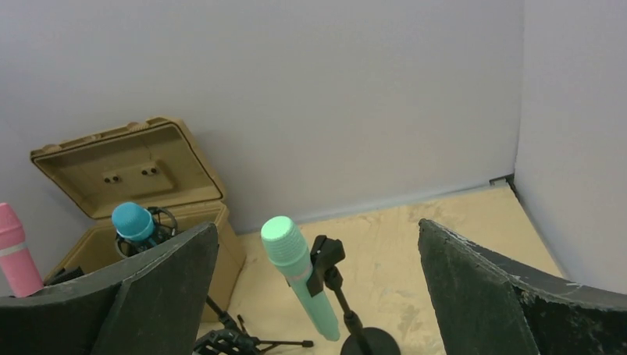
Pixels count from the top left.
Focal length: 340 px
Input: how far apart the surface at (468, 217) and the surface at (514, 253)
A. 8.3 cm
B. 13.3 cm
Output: B.
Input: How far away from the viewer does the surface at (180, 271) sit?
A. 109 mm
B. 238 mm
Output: A.
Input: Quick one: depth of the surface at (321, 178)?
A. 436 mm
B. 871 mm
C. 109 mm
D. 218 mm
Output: B.
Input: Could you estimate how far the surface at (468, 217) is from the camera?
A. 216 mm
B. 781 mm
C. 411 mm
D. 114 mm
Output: B.
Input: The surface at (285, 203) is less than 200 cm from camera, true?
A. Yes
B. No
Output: A.
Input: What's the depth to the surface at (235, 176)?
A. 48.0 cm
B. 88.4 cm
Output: B.
